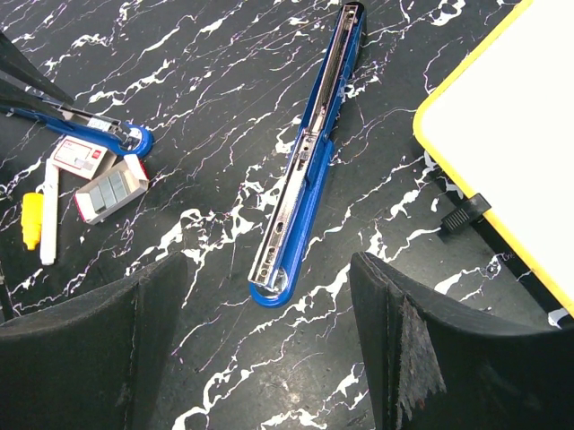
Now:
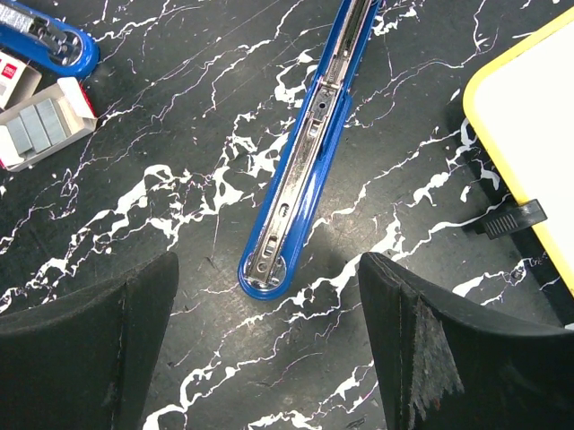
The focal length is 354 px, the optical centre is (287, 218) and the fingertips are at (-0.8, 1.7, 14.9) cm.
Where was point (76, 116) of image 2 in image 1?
[135, 179]
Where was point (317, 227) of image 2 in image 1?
[312, 245]
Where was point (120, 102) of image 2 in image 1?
[166, 168]
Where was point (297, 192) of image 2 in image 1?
[290, 213]
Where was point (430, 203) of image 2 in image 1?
[405, 216]
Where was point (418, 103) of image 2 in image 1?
[387, 140]
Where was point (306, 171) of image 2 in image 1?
[297, 197]
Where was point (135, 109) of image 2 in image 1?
[176, 172]
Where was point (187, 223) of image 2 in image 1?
[211, 251]
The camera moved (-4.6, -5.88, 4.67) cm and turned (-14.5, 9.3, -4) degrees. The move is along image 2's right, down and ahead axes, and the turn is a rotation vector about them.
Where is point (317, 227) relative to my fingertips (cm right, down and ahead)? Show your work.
Match in image 1: (312, 245)
Lens distortion: small
With the camera's turn undone = (312, 245) rotated by (14.5, -9.3, 4) degrees = (255, 154)
Disparity in y = 154 - 227 = -73 px
Pixels from centre = 154 - 218 = -64 px
Depth = (focal length * move down - pixels from centre * move ahead) / disparity = (354 * (-5.88) - (-64) * 4.67) / (-73) = (-2081.52 - (-298.88)) / (-73) = -1782.64 / (-73) = 24.4 cm
Right of the camera = (x - centre x) * depth / focal length = (317 - 287) * 24.4 / 354 = 2.1 cm
Down from the camera = (y - centre y) * depth / focal length = (227 - 218) * 24.4 / 354 = 0.6 cm
From the fingertips = (right, down, depth) - fingertips = (2.1, 0.6, 24.4) - (-0.8, 1.7, 14.9) = (2.9, -1.1, 9.5) cm
Is that point where the fingertips would close? no
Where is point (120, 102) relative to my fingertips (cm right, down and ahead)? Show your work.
Match in image 1: (166, 168)
Lens distortion: small
With the camera's turn undone = (166, 168) rotated by (14.5, -9.3, 4) degrees = (92, 51)
Disparity in y = 51 - 102 = -51 px
Pixels from centre = 51 - 218 = -167 px
Depth = (focal length * move down - pixels from centre * move ahead) / disparity = (354 * (-5.88) - (-167) * 4.67) / (-51) = (-2081.52 - (-779.89)) / (-51) = -1301.63 / (-51) = 25.5 cm
Right of the camera: about -12.2 cm
Down from the camera: about -8.4 cm
From the fingertips = (right, down, depth) - fingertips = (-12.2, -8.4, 25.5) - (-0.8, 1.7, 14.9) = (-11.4, -10.1, 10.6) cm
Is that point where the fingertips would close? no
